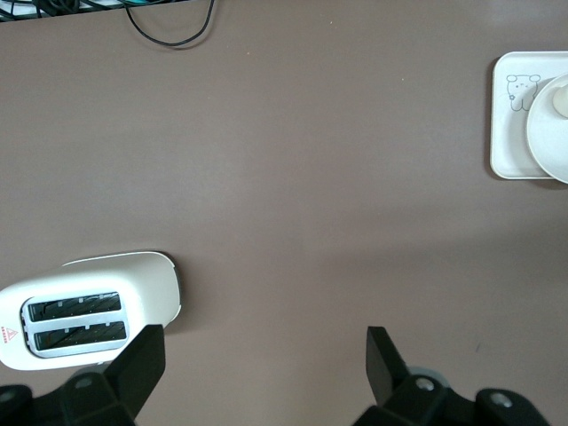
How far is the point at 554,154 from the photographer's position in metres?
0.610

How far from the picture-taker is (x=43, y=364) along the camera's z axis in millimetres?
487

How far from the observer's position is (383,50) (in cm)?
60.1

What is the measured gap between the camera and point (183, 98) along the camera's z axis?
60.5cm

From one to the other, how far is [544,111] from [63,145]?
2.813ft

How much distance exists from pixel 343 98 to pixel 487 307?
1.523 ft

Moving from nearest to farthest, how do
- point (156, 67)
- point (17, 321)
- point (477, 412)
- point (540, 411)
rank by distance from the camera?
point (477, 412), point (17, 321), point (156, 67), point (540, 411)

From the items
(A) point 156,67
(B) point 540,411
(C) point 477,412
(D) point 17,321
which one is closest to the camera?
(C) point 477,412

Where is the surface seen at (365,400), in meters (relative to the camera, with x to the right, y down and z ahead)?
(0.147, 0.345, 0.641)

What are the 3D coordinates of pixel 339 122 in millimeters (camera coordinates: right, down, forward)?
(93, -168, 609)

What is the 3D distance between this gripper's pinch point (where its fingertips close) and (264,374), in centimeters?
52.8

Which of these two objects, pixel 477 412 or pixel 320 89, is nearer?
pixel 477 412

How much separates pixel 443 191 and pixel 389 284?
195 mm

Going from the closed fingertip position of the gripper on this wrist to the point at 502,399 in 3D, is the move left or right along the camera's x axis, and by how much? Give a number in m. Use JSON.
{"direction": "right", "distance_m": 0.070}

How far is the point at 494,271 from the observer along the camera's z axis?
24.70 inches

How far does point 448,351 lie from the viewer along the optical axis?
0.636m

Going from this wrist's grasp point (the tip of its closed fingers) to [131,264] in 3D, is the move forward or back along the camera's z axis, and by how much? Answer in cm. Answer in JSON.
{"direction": "forward", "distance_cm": 37.4}

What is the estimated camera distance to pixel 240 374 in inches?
25.09

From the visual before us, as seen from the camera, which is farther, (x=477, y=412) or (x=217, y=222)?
(x=217, y=222)

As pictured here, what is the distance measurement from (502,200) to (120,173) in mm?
692

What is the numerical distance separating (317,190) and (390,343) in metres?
0.494

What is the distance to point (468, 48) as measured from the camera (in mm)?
602

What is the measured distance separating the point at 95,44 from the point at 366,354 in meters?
0.686

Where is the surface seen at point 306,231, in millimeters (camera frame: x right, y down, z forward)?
(36, 26, 621)

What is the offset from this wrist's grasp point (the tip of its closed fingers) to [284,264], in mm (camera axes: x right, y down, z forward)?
(6, 23, 460)

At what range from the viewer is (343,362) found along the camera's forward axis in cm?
63.6

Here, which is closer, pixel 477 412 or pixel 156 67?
pixel 477 412
